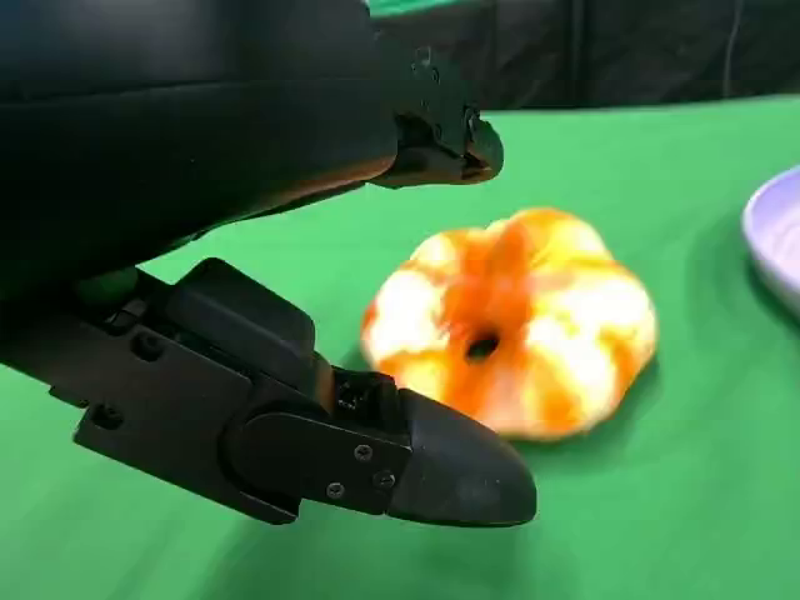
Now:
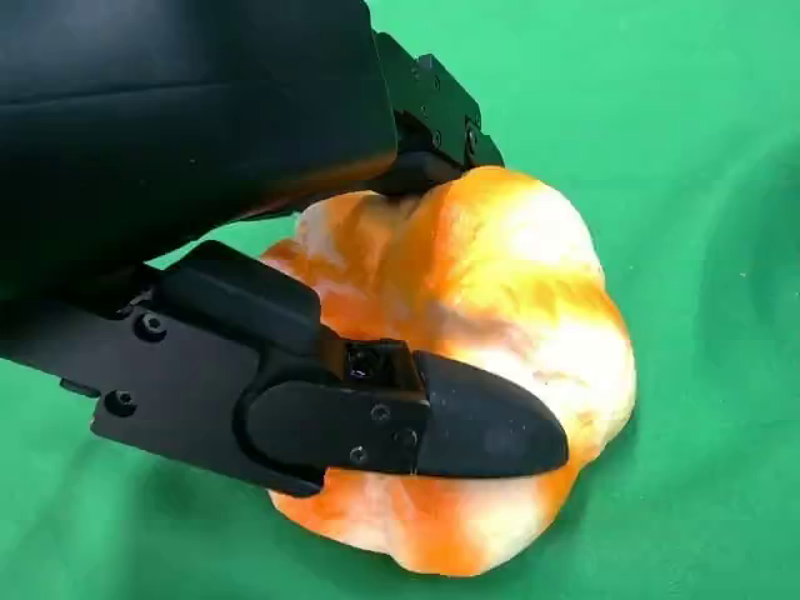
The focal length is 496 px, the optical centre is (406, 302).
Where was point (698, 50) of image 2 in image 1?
[649, 172]
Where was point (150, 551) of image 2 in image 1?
hidden
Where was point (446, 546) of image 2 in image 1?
[546, 432]
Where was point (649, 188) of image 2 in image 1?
[631, 251]
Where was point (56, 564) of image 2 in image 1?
hidden
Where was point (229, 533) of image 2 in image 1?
hidden
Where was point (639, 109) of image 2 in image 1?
[615, 207]
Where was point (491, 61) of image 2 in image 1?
[499, 180]
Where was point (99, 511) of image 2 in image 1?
hidden
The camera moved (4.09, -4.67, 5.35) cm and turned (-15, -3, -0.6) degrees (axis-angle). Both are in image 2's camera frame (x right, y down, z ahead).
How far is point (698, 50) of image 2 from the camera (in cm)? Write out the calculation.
Match in image 1: (649, 172)
Lens distortion: small
Corrected for the turn = (649, 172) rotated by (15, 3, 0.6) degrees = (715, 16)
Parallax in y = 16 - 50 = -34 px
Pixels from centre = 16 - 302 = -286 px
Depth = (focal length × move down - pixels from centre × move ahead) / parallax = (496 × (-4.67) - (-286) × 5.35) / (-34) = (-2316.32 - (-1530.1)) / (-34) = -786.22 / (-34) = 23.1 cm
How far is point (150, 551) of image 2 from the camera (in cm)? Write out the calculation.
Match in image 1: hidden, so can't triangulate
Depth by eye ≈ 12.0 cm
